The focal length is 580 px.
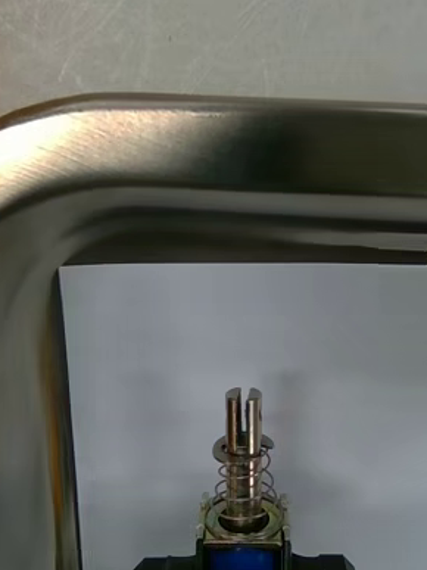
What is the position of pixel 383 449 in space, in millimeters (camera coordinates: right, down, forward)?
(34, 33, 112)

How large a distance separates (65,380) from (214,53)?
63 millimetres

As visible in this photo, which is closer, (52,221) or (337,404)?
(52,221)

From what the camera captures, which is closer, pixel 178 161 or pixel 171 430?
pixel 178 161

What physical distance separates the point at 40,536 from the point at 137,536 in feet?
0.062

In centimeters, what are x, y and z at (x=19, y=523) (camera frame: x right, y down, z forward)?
(-3.4, 4.2, 10.1)

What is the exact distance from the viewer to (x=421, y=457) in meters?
0.113

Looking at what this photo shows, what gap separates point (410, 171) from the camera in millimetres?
74

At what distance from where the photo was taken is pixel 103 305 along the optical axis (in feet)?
0.344

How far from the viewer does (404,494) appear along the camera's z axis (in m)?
0.115

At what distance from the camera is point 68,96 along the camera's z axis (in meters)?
0.100

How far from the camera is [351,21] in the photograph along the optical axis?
0.098 meters

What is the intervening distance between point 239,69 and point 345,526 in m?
0.091

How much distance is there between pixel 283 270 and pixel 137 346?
0.099 ft

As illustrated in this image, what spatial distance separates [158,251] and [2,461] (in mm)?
43

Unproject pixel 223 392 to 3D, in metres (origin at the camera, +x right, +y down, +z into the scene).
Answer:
(0.002, 0.020, 0.109)

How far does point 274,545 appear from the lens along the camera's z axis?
0.093 metres

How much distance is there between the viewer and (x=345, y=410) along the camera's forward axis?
11.0 cm

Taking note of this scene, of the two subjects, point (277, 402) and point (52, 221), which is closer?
point (52, 221)

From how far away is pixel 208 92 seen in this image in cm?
10.0

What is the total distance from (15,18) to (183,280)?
2.02 inches
